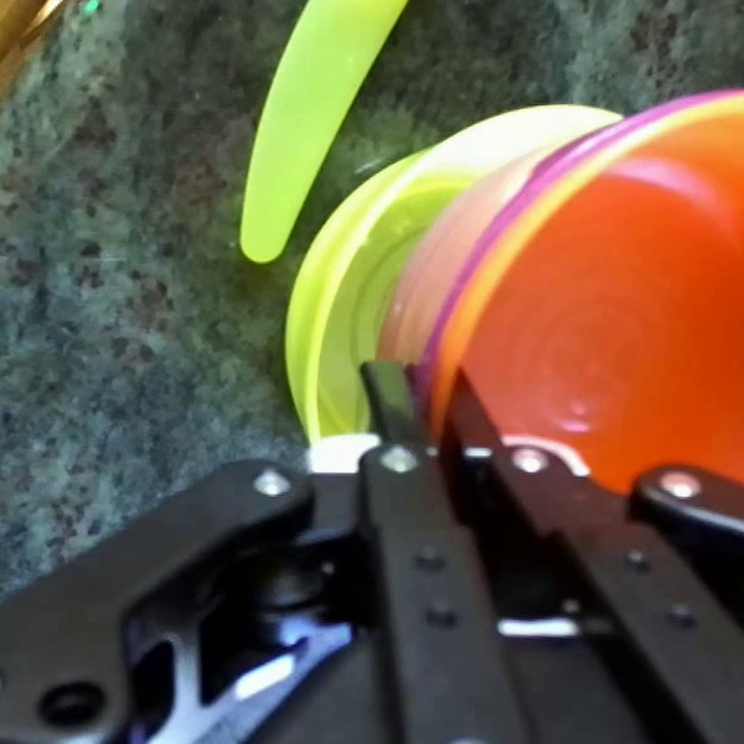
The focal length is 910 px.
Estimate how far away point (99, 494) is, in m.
0.24
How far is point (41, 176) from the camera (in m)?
0.22
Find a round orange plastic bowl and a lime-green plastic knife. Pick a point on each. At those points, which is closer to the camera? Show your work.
Round orange plastic bowl: at (728, 305), depth ≈ 19.8 cm
Lime-green plastic knife: at (354, 8), depth ≈ 22.7 cm
Depths: 19.8 < 22.7
Closer: round orange plastic bowl
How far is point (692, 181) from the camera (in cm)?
18.6
